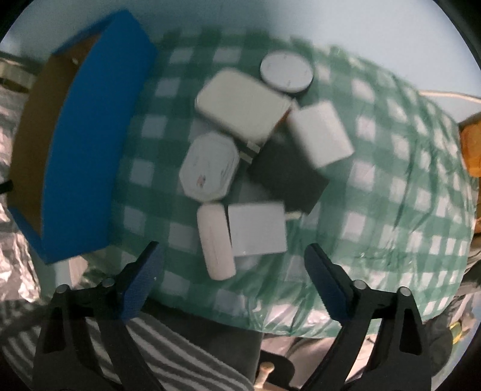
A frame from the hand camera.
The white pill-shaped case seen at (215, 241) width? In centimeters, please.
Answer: Around 2.6cm, I'd say.
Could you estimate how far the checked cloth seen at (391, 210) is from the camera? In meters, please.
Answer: Roughly 0.165m.
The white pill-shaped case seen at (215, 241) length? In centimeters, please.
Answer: 7.2cm end to end.
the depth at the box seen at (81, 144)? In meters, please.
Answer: It's 0.139m away.
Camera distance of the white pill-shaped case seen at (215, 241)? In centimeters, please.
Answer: About 15.9cm.
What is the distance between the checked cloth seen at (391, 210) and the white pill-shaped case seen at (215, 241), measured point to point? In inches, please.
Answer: About 8.2in, straight-line.
